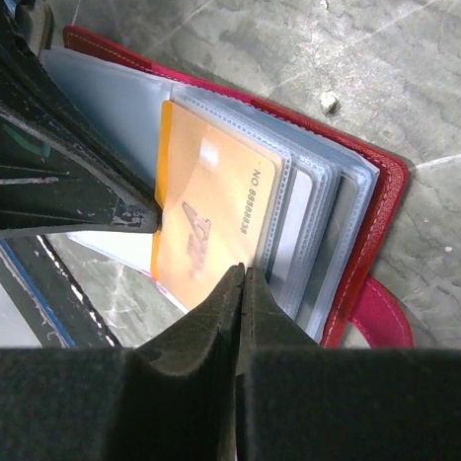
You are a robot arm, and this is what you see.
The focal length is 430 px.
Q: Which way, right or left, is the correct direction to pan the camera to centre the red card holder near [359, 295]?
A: Right.
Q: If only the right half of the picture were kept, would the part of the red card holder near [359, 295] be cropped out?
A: No.
